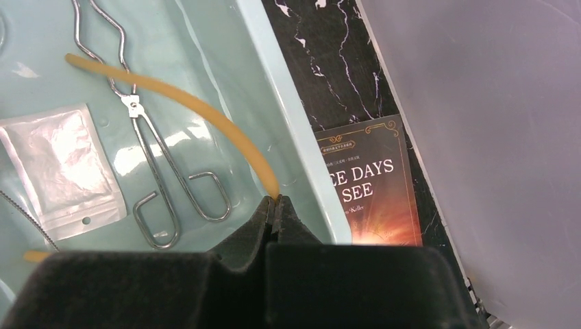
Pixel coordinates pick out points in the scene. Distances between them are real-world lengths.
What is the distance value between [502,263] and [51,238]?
453 millimetres

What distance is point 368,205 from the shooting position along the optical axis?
30.9cm

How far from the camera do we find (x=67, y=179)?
228 millimetres

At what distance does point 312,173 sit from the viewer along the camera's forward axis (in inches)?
5.66

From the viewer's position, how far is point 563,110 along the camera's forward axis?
0.223 metres

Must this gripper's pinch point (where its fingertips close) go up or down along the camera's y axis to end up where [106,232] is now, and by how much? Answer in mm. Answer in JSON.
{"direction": "down", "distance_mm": 35}

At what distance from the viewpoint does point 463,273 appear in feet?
1.257

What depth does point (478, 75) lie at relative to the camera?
0.266 metres

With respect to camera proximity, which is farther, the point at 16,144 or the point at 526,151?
the point at 526,151

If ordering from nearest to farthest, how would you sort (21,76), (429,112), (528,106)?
(21,76) < (528,106) < (429,112)

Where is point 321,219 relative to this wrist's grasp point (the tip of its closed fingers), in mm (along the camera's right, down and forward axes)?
(23, 9, 2)

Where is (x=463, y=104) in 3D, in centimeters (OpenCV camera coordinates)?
(17.1, -6.2, 29.2)

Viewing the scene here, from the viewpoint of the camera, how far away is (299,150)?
142 millimetres

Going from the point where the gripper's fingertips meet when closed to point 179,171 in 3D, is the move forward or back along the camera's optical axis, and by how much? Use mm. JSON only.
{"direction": "forward", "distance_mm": 107}

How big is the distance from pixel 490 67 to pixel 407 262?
0.289 m

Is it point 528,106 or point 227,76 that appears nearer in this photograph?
point 227,76

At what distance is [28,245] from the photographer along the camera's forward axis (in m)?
0.224

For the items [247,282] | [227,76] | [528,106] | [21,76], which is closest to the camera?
[247,282]

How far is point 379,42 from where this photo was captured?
342mm

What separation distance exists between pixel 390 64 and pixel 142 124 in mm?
275

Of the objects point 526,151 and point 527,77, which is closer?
point 527,77

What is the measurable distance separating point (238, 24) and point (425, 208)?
304mm

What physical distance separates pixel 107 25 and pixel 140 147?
9.9 centimetres

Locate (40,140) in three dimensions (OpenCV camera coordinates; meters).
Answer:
(-0.189, -0.020, 0.222)

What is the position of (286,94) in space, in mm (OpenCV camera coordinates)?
(-2, -34, 139)

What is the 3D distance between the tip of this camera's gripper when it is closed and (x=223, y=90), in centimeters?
11.0

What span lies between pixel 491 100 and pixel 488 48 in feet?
0.151
